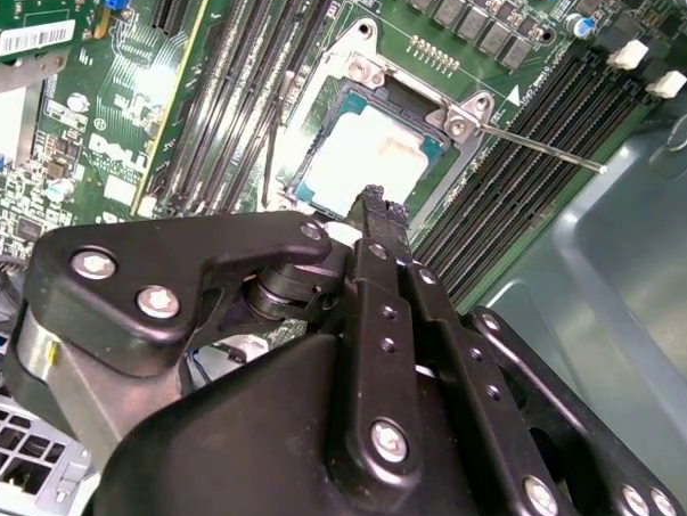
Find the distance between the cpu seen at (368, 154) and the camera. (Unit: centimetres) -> 19.0 centimetres
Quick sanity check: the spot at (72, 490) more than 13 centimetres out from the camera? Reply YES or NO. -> YES
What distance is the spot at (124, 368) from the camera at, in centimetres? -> 6.8 centimetres
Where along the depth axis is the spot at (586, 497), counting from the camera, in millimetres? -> 83 millimetres
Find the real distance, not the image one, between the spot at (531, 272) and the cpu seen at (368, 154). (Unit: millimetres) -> 97 millimetres
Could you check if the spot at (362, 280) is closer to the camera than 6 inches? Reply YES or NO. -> YES
